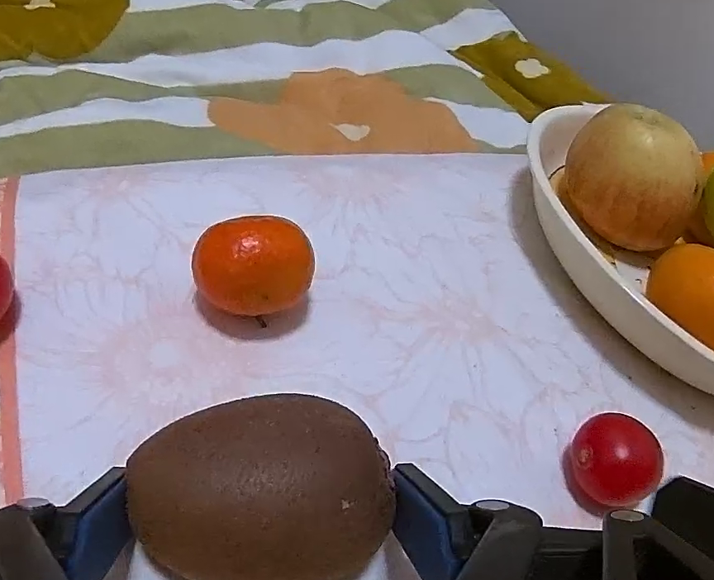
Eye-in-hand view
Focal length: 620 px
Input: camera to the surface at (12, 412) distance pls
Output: It's 6.2 in away.
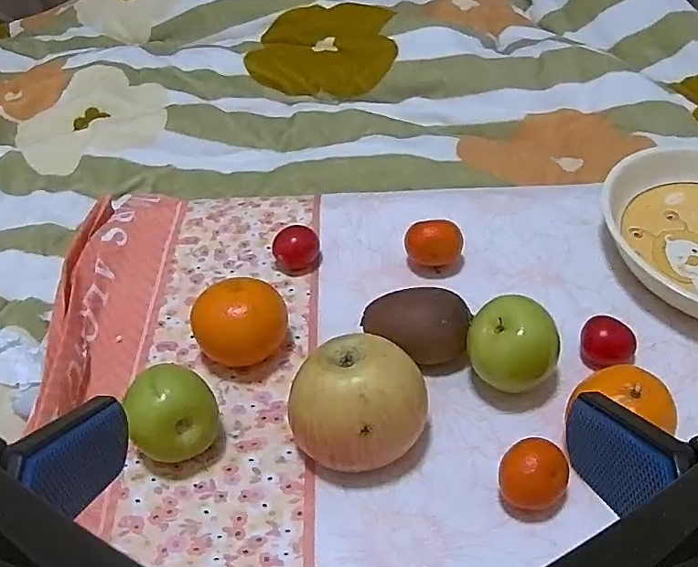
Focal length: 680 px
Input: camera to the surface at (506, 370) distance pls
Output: It's 14.2 in away.
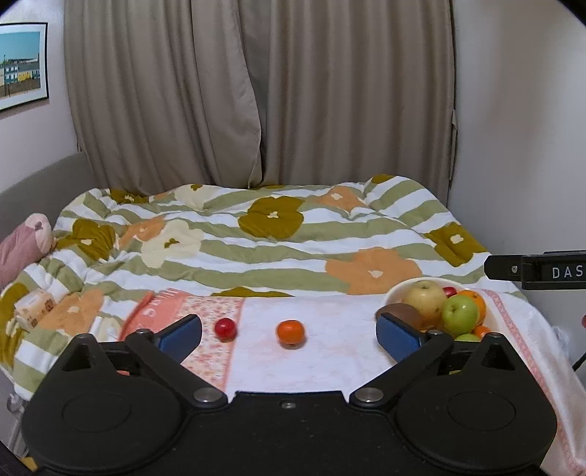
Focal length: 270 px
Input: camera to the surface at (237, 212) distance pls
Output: It's 44.0 in away.
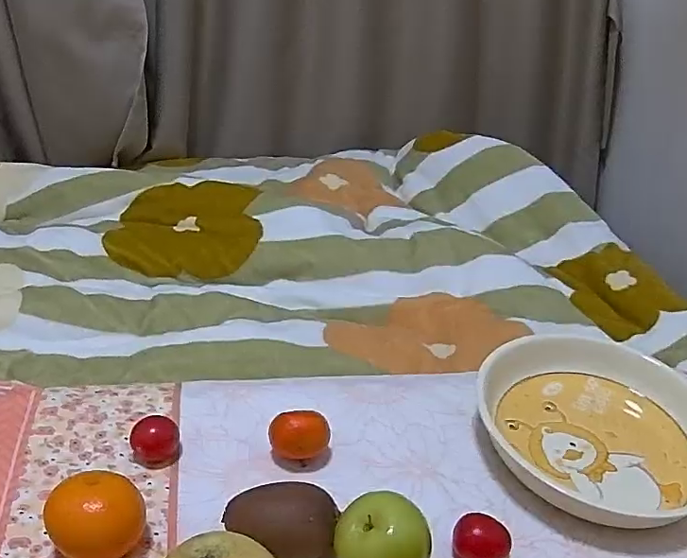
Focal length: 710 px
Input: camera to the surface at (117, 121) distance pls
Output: It's 50.7 in away.
